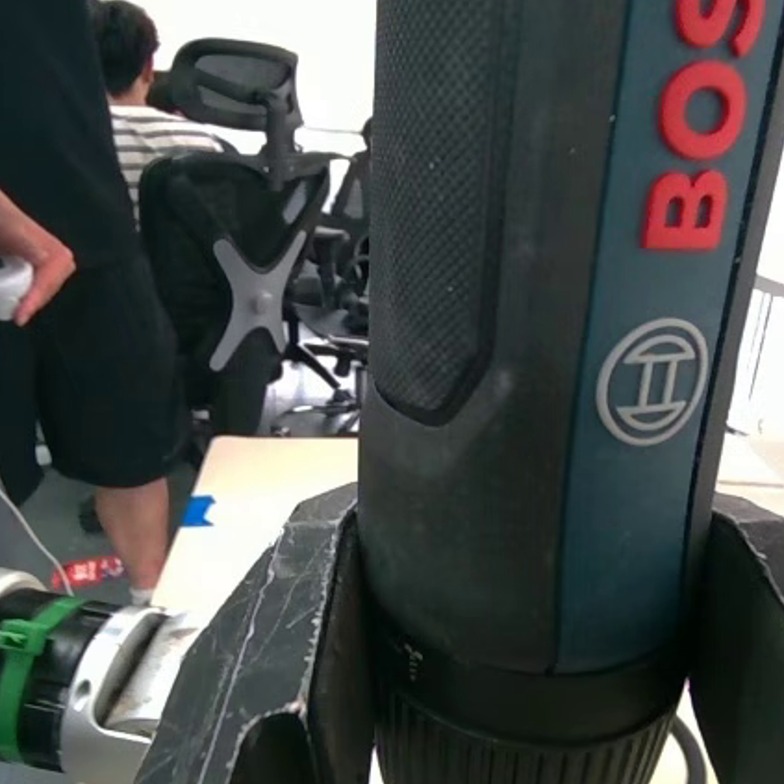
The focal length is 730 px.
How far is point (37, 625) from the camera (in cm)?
23.6
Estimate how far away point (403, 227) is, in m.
0.062
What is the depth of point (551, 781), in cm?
7.5
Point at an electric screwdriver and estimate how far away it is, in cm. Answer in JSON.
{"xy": [577, 134], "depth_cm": 5.4}
